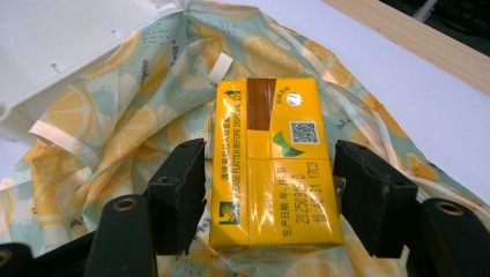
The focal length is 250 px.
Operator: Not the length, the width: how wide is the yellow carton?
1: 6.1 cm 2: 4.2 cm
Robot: 2
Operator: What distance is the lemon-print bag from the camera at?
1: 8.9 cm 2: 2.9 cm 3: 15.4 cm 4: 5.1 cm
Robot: 3
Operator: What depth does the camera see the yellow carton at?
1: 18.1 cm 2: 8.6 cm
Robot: 2
